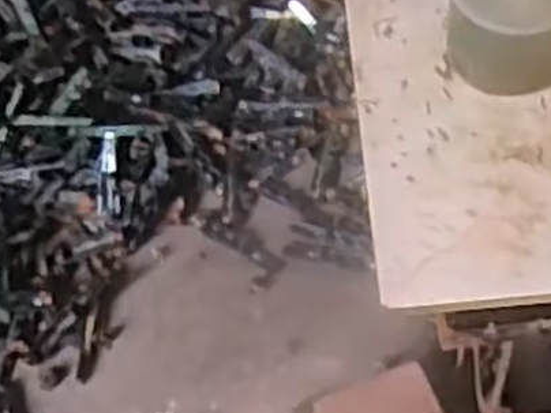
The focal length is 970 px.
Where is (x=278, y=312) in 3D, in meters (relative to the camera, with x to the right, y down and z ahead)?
(0.005, 0.106, 0.981)

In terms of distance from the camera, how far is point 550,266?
48.0cm

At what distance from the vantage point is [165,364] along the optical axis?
95.2 cm

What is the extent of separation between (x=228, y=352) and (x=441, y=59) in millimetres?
472

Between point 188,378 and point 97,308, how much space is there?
11.3cm

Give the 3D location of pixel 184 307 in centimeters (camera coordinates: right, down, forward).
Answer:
(-8.6, 9.9, 98.9)

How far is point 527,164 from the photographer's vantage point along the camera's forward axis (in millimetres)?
521

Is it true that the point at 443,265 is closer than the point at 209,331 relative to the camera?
Yes

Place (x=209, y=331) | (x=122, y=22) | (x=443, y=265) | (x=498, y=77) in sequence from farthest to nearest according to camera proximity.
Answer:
(x=122, y=22) → (x=209, y=331) → (x=498, y=77) → (x=443, y=265)

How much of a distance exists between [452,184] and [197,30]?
0.706 metres

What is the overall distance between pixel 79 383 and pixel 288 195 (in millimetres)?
279

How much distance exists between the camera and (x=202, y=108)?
1.102m

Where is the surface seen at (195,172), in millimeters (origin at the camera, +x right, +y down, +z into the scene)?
(-81, -36, 1058)

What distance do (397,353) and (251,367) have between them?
13.9 cm

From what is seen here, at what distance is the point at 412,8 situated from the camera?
23.51 inches

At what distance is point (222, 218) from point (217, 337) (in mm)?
135

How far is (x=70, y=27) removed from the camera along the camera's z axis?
118.1 cm

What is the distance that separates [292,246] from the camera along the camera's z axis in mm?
1017

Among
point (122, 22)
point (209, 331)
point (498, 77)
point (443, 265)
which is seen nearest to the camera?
point (443, 265)

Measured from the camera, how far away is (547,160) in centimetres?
52.3

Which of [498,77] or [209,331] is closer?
[498,77]

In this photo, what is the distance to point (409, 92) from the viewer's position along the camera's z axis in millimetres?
555

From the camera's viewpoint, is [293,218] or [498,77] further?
[293,218]
